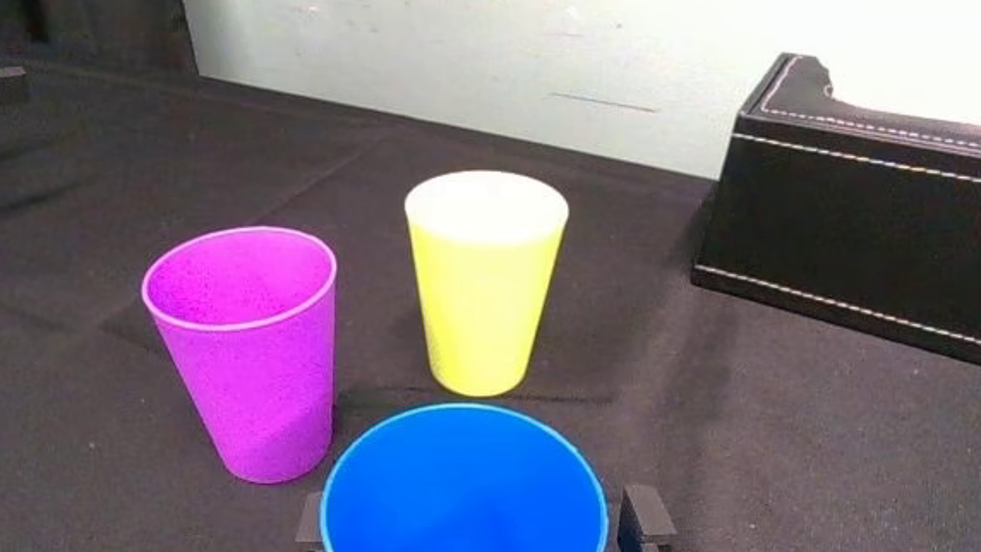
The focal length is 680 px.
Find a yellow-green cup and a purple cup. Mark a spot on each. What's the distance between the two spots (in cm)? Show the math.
Yellow-green cup: at (491, 252), depth: about 24.1 cm
Purple cup: at (239, 299), depth: about 26.1 cm
Gap across the image: about 9.7 cm
Depth gap = 26.1 - 24.1 = 2.0 cm
Distance = sqrt(gap across the image^2 + depth gap^2) = sqrt(9.7^2 + 2.0^2) = 9.9 cm
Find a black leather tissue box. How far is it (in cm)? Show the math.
Pixel: (846, 206)
Opposite edges: (833, 321), (892, 113)
Size in the image = sqrt((892 - 833)^2 + (321 - 113)^2) = 216 px
Actual size: about 10.0 cm
Distance = focal length * actual size / size in the image = 680 * 10.0 / 216 = 31.5 cm
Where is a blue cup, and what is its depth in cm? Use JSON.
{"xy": [463, 513], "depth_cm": 19.4}
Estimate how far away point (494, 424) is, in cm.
17.6
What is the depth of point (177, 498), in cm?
25.3
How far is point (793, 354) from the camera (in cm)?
32.4
